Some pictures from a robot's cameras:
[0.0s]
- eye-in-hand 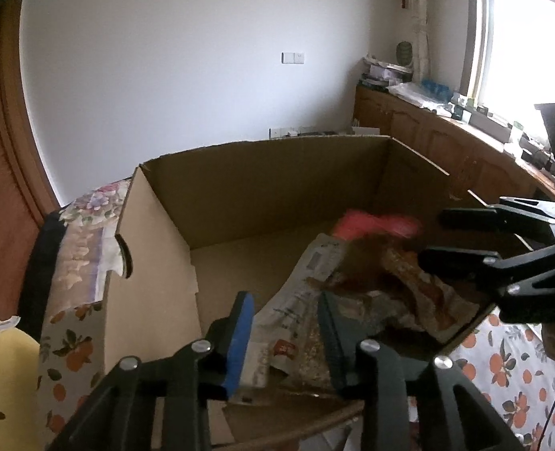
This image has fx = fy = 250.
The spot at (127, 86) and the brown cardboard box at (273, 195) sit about 1.59 m from each other.
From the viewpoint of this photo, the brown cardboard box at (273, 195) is 0.28 m away.
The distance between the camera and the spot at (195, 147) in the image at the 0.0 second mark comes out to 1.67 m.
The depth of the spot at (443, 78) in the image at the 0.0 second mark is 1.30 m.
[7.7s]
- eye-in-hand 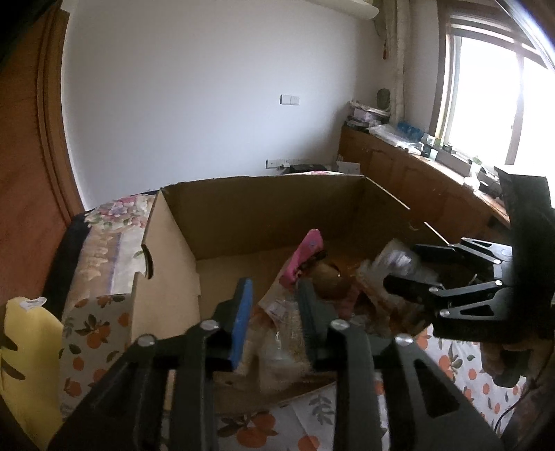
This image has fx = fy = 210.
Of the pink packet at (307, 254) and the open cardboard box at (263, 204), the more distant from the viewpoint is the open cardboard box.
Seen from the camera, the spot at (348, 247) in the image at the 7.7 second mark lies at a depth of 0.36 m.
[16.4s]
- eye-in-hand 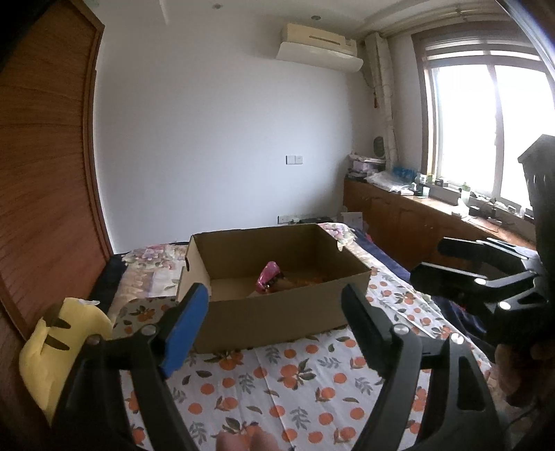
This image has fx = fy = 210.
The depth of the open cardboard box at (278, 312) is 0.30 m.
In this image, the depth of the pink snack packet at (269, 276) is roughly 0.44 m.
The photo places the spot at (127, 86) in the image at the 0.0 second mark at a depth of 1.19 m.
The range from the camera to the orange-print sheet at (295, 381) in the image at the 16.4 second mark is 0.26 m.
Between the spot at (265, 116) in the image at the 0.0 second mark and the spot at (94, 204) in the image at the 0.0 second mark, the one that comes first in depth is the spot at (94, 204) in the image at the 0.0 second mark.
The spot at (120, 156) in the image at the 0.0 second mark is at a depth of 1.46 m.
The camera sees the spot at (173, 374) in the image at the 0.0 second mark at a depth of 0.06 m.
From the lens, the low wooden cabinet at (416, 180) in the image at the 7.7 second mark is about 1.25 m away.
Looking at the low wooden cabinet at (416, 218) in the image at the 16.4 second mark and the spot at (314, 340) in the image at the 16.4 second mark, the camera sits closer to the spot at (314, 340) in the image at the 16.4 second mark.
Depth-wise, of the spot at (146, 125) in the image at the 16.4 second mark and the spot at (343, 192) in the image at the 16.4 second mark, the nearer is the spot at (146, 125) in the image at the 16.4 second mark.
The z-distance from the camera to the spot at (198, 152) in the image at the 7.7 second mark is 1.59 m.
